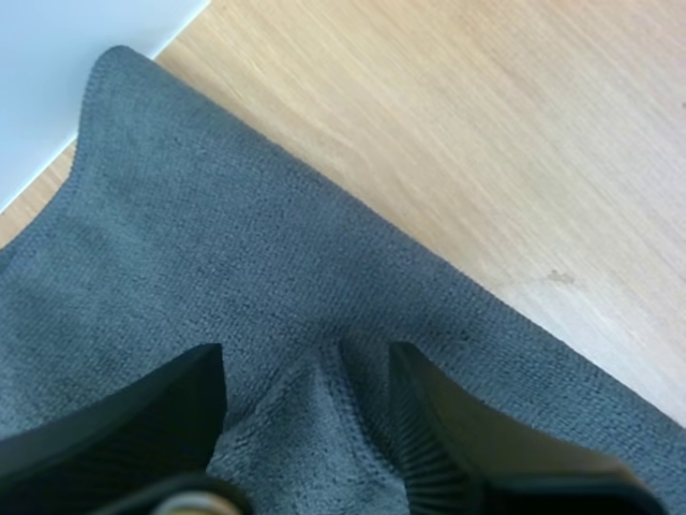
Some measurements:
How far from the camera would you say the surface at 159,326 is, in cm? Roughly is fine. 15
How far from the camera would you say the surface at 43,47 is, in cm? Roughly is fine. 13
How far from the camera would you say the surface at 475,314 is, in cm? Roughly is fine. 13
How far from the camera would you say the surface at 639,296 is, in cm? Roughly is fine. 13
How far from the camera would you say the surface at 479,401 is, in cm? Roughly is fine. 8
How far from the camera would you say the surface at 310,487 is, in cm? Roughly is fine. 13
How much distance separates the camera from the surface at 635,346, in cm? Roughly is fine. 13
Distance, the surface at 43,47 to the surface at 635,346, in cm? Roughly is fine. 21
